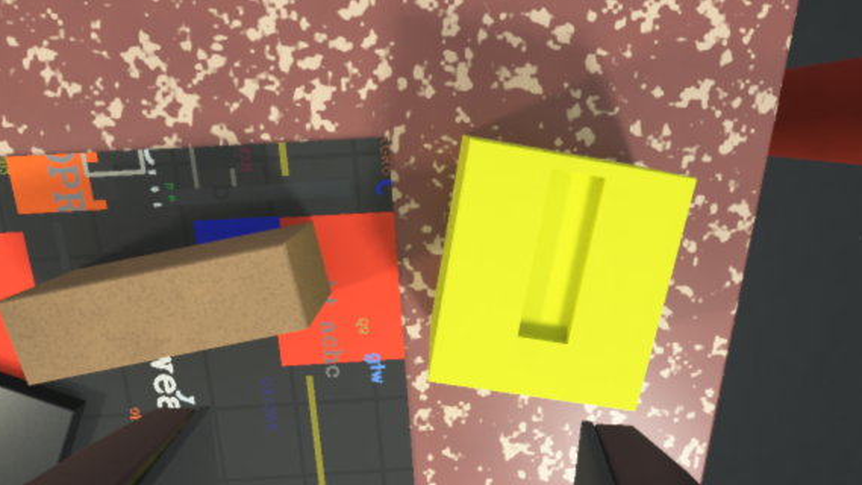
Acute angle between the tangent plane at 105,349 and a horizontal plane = 0 deg
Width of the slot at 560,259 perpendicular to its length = 1.8 cm
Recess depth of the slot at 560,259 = 0.6 cm
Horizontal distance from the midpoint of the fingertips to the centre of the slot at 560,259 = 5.1 cm
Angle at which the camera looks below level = 78 deg
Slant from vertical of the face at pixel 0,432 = 90 deg
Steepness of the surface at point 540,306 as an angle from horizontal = 0 deg
